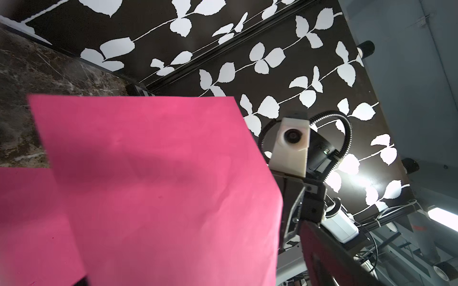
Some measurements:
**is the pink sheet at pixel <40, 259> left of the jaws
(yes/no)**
yes

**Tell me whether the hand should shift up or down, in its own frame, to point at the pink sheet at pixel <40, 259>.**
down

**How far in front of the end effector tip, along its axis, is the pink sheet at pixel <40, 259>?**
4.5 cm

